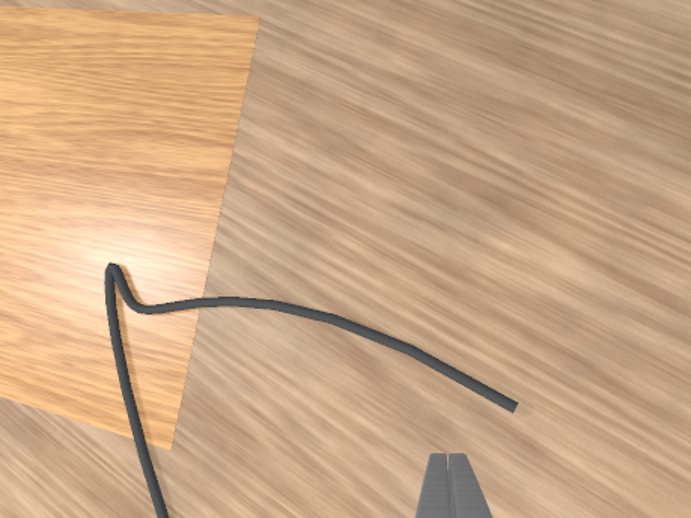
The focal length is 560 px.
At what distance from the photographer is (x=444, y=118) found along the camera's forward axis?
0.30 m

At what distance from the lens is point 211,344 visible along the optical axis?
0.34 m

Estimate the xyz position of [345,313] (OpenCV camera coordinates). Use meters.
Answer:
(0.001, 0.030, 0.310)

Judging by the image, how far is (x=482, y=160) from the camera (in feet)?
0.95

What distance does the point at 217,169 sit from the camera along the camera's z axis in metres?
0.35

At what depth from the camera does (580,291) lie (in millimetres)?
261

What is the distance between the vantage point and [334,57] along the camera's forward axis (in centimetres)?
33.2

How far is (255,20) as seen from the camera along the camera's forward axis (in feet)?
1.17

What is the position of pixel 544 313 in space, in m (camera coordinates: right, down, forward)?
(0.099, 0.027, 0.267)

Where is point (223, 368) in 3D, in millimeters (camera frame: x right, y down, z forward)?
(-69, 64, 336)

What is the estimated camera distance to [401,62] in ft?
1.03

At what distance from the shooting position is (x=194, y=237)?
35.5 cm
